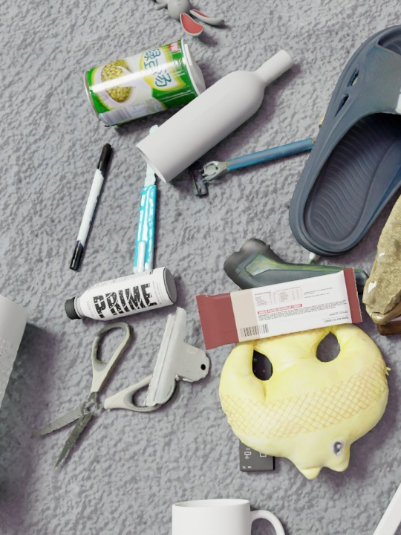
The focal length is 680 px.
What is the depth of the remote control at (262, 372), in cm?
69.9
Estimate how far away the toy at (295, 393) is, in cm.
66.5
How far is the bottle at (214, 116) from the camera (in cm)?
75.2
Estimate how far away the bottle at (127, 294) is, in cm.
72.8
